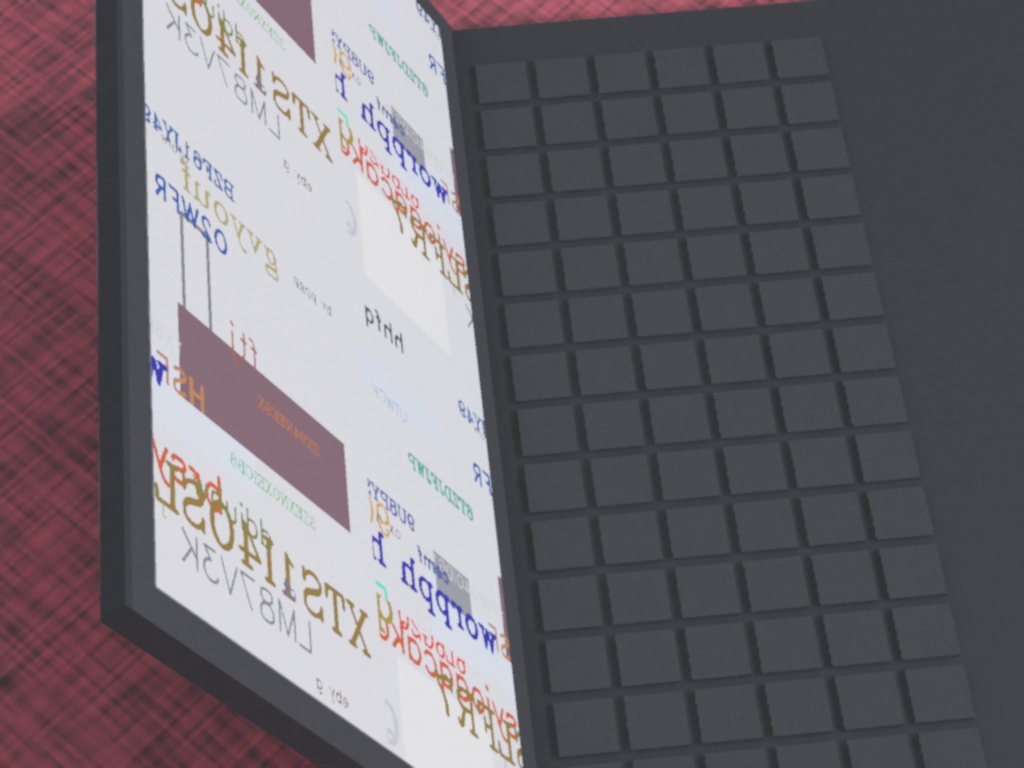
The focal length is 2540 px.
[INFO] the laptop @ (569,378) depth: 73.8 cm
[INFO] farther object (the spot at pixel (558,335) | the spot at pixel (409,589)): The spot at pixel (558,335)
[INFO] depth margin the spot at pixel (999,362) over the spot at pixel (434,679): 11.2 cm
[INFO] the spot at pixel (453,603) observed depth: 65.5 cm
[INFO] the spot at pixel (785,698) camera depth: 67.7 cm
[INFO] viewer distance to the spot at pixel (504,766): 64.7 cm
[INFO] true distance the spot at pixel (409,589) to the laptop @ (569,378): 12.5 cm
[INFO] 3D dist the spot at pixel (999,362) to the spot at pixel (558,335): 12.9 cm
